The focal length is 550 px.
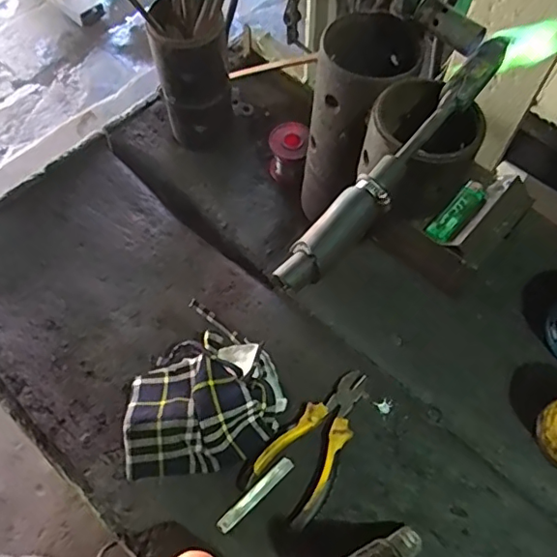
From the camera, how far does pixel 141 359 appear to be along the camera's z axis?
1.912ft

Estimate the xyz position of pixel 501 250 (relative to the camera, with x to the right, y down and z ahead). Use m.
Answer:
(0.259, -0.032, 0.638)

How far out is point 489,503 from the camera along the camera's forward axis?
51.6 centimetres

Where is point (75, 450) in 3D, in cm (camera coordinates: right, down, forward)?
(-19.9, 16.8, 53.9)

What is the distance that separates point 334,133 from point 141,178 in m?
0.29

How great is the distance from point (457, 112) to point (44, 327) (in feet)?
1.54

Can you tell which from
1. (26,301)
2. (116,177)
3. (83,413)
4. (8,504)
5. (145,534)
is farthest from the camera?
(8,504)

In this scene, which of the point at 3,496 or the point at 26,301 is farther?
the point at 3,496

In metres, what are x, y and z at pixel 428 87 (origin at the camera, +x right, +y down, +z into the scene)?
(0.127, -0.161, 0.464)

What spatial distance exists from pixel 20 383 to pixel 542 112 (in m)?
1.00

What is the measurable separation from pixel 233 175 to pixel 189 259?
0.419 feet

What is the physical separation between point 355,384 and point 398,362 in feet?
0.20

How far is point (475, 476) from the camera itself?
52.6cm

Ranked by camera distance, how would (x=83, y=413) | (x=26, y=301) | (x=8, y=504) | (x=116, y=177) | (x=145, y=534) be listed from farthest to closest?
(x=8, y=504) → (x=116, y=177) → (x=26, y=301) → (x=83, y=413) → (x=145, y=534)

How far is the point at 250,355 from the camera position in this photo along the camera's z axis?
56.5 cm

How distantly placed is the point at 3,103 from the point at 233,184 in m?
2.04

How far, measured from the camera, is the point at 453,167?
1.394 feet

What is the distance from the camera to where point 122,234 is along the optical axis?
0.65m

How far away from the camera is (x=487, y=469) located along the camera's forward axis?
1.738 feet

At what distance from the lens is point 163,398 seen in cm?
53.8

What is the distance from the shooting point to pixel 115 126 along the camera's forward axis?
72.1 centimetres

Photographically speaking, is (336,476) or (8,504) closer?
(336,476)
